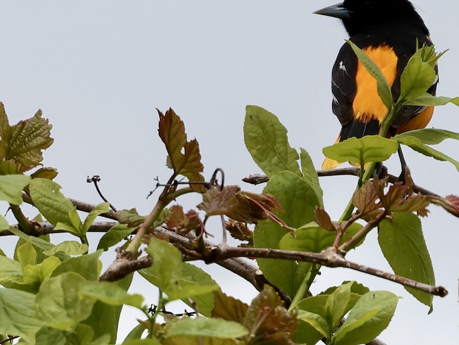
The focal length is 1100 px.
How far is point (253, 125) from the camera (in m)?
0.820
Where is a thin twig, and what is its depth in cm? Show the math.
Position in the image: (320, 259)
Edge pixels: (217, 245), (447, 291)
Apparent span = √((447 − 217)² + (291 − 245)²) = 235 px
Real span ≈ 15.6 cm
Depth = focal length × real span / apparent span = 1100 × 15.6 / 235 = 73.0 cm
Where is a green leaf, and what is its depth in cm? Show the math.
Position in the image: (273, 232)
Edge pixels: (278, 287), (291, 172)
Apparent span = √((291 − 278)² + (287 − 172)²) = 116 px
Real span ≈ 8.4 cm
Depth = focal length × real span / apparent span = 1100 × 8.4 / 116 = 79.7 cm
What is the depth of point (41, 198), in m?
0.829
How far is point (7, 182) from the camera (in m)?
0.702
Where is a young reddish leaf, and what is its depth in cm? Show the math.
Position in the image: (240, 204)
Edge pixels: (203, 200), (282, 209)
Apparent span = √((282 − 203)² + (209 − 200)²) = 80 px
Real span ≈ 5.7 cm
Depth = focal length × real span / apparent span = 1100 × 5.7 / 80 = 78.4 cm
